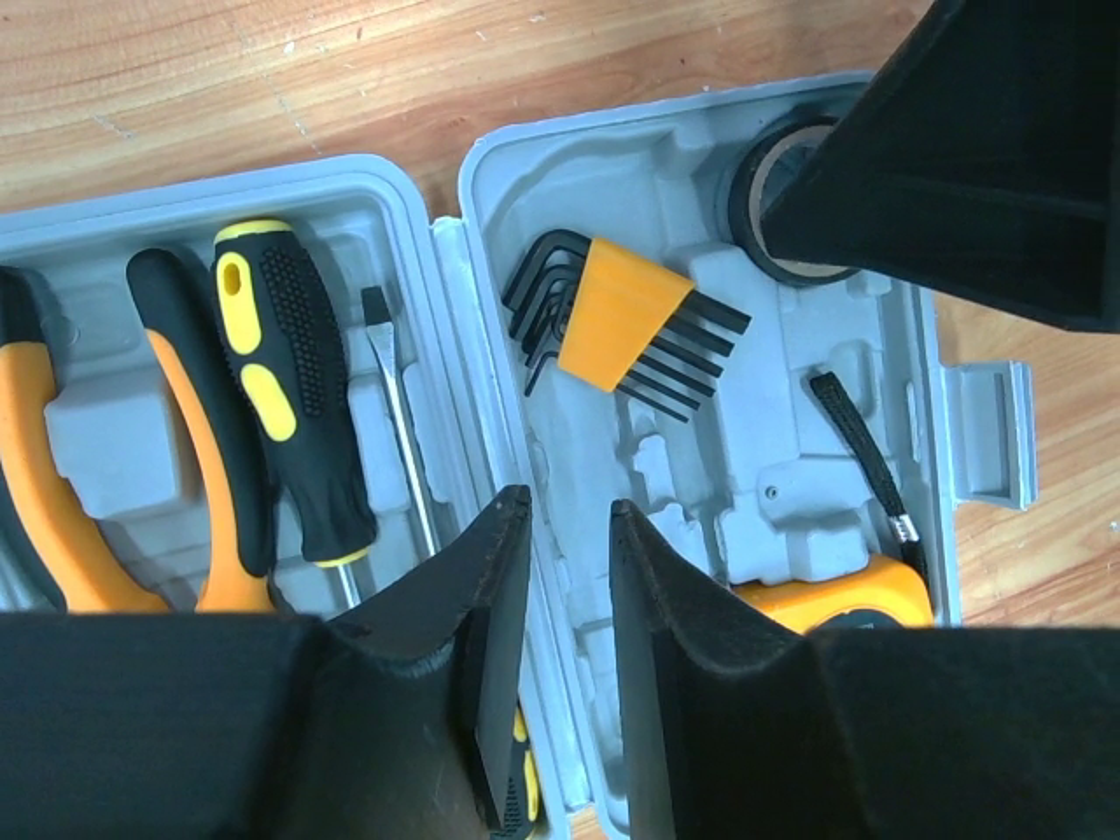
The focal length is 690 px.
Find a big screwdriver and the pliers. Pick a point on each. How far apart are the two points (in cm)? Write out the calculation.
Big screwdriver: pixel (277, 322), depth ≈ 15.3 cm
Pliers: pixel (95, 585), depth ≈ 16.0 cm
Difference across the image ≈ 7.7 cm
Depth difference = 16.0 − 15.3 = 0.7 cm
Straight-line distance = √(difference across the image² + depth difference²) = √(7.7² + 0.7²) = 7.7 cm
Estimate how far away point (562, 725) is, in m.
0.193
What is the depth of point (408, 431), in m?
0.171
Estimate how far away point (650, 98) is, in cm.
18.8
